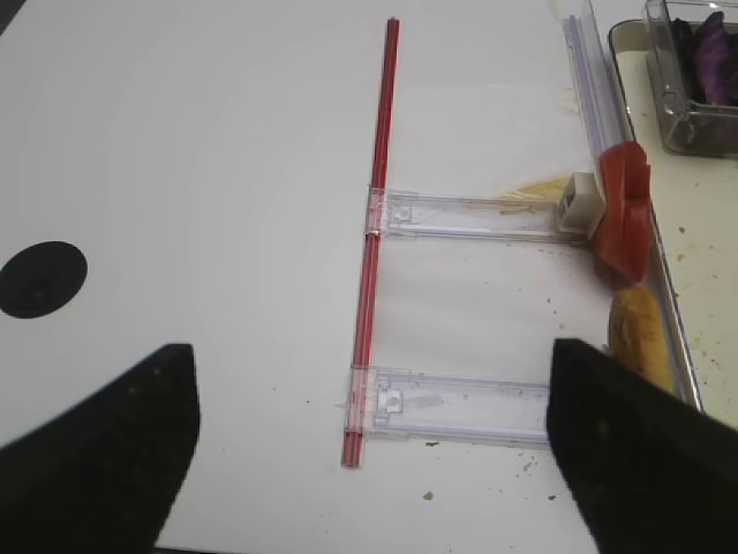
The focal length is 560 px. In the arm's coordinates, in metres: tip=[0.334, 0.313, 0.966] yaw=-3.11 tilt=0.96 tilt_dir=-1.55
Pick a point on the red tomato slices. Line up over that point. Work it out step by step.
Red tomato slices: pixel (623, 207)
Spot straight below the gripper: (362, 526)
Error right in the image ≈ 0.154 m
Error up in the image ≈ 0.163 m
Image right, in the arm's axes = (cos(yaw), sin(yaw)) = (cos(-3.11), sin(-3.11)) = (-1.000, -0.032)
Image up, in the arm's axes = (-sin(yaw), cos(yaw)) = (0.032, -1.000)
Move = error right × image right + error up × image up = 0.154 × (-1.000, -0.032) + 0.163 × (0.032, -1.000) = (-0.149, -0.168) m
Goal = tip + move = (0.334, 0.313) + (-0.149, -0.168) = (0.185, 0.145) m
Distance to move = √((-0.149)² + (-0.168)²) = 0.225 m
Lined up to begin with (within 0.02 m)? 0.225 ≥ 0.02, so no
